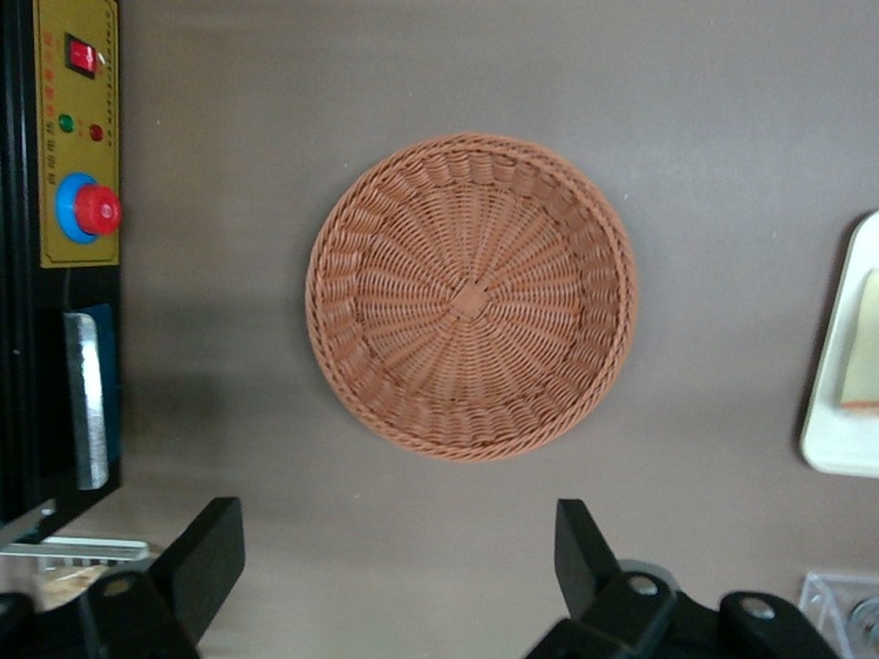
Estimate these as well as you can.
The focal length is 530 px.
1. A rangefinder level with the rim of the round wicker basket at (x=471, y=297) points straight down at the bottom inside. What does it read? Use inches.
Around 1.7 inches
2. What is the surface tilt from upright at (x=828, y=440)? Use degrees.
Around 89 deg
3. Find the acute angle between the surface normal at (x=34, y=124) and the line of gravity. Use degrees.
Around 88 deg
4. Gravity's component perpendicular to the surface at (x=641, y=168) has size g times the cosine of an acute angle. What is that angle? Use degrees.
Around 0 deg
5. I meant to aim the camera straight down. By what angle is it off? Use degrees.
Around 11 deg
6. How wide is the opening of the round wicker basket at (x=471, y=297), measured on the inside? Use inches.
Around 10.9 inches
